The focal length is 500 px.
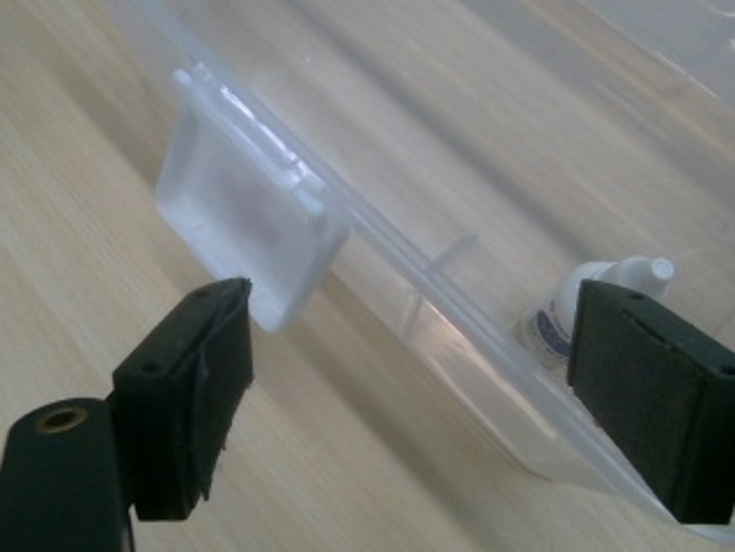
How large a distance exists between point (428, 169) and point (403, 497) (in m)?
0.147

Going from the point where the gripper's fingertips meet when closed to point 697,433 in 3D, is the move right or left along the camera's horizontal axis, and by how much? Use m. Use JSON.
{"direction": "right", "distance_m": 0.037}

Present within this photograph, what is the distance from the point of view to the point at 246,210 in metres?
0.165

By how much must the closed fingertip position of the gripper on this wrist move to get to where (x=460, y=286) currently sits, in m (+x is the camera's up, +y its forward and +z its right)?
(0.002, 0.112, 0.034)

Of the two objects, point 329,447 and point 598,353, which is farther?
point 329,447

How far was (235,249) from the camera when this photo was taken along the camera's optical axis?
0.172 metres

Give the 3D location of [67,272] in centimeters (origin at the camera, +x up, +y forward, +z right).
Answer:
(0.2, 22.5, -13.6)

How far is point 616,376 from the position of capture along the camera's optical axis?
8.6cm

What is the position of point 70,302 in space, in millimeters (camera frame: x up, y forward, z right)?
(-12, 221, -133)

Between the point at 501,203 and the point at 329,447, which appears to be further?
the point at 501,203

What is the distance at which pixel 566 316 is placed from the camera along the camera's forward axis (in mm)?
172

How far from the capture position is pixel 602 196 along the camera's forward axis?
239mm

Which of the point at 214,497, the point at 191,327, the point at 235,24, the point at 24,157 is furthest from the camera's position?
the point at 235,24

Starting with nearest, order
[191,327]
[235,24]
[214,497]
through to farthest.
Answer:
[191,327]
[214,497]
[235,24]

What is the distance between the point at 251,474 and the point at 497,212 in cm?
15.8

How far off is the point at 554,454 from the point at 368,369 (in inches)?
3.26

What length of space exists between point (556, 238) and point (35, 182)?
0.250m

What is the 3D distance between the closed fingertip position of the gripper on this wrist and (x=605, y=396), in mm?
44

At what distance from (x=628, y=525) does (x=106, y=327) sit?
0.230 meters

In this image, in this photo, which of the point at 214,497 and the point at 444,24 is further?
the point at 444,24

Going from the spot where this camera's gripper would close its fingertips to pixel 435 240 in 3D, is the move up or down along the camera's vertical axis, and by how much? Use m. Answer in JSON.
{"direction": "up", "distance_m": 0.023}

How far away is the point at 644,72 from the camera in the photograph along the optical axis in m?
0.261

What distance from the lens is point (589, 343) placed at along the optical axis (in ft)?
0.310

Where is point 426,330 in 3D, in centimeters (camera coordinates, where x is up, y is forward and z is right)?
(-2.3, 21.8, 2.5)

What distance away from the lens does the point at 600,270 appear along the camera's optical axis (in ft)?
0.541

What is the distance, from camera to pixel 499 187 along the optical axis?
0.787 feet

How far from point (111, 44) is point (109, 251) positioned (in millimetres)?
119
